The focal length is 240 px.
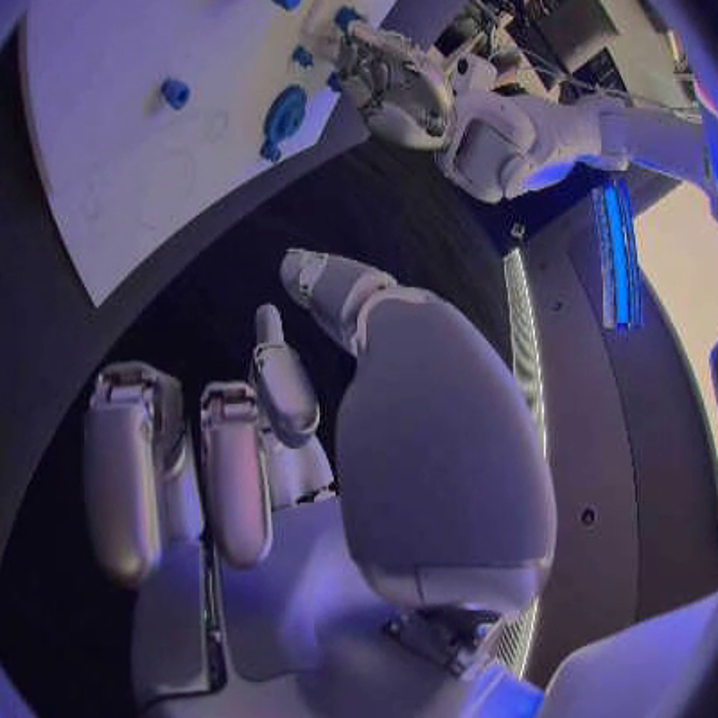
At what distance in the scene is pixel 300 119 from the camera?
22.6cm

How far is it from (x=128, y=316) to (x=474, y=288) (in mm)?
1923

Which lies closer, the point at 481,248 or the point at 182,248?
the point at 182,248

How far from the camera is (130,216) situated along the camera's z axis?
11.7 cm

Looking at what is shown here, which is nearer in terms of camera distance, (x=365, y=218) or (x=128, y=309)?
(x=128, y=309)

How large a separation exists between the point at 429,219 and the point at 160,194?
171.8 centimetres

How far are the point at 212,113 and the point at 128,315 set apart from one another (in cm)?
19.3

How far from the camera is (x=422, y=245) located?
1.39 meters

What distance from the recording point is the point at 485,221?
2421 millimetres

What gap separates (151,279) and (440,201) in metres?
2.11

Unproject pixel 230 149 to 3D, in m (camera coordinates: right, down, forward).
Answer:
(-0.123, -0.168, 0.184)

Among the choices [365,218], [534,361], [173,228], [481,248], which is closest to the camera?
[173,228]

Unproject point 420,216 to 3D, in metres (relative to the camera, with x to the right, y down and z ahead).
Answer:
(0.423, -0.756, 1.494)

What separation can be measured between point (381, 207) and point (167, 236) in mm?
1242

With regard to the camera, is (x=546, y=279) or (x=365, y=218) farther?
(x=546, y=279)

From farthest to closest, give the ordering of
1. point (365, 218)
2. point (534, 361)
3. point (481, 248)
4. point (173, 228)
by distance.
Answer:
point (481, 248) > point (534, 361) > point (365, 218) > point (173, 228)

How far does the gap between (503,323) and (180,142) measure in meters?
2.27

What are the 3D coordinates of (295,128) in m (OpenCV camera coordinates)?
(-0.070, -0.218, 0.230)

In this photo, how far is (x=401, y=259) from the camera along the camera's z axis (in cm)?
120.2

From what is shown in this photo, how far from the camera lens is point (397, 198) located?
1383 millimetres

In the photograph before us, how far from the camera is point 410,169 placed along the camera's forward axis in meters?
1.67

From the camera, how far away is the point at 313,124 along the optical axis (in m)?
0.30

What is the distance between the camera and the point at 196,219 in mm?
223
